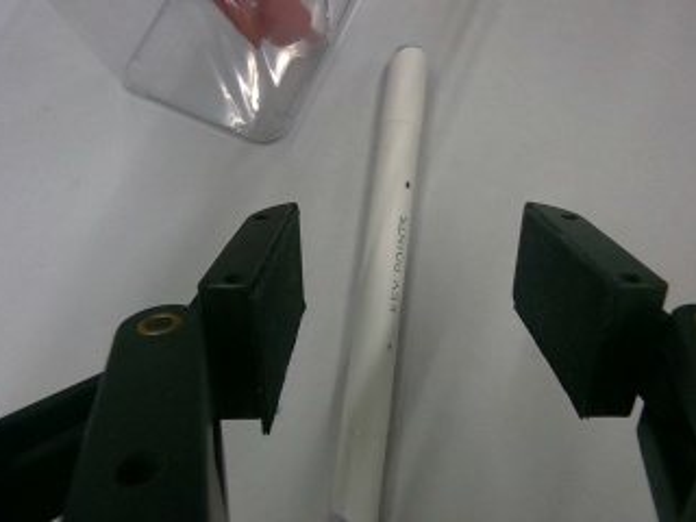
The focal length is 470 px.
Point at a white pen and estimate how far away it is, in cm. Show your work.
Pixel: (386, 294)
Edge pixels: (357, 282), (402, 287)
Apparent size = sqrt((402 - 357)^2 + (287 - 282)^2) = 45 px
Physical size: about 1.3 cm
Distance from the camera = focal length * physical size / apparent size = 470 * 1.3 / 45 = 13.6 cm
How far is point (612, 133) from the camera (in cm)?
15.9
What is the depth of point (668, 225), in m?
0.153
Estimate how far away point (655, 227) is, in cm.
15.2
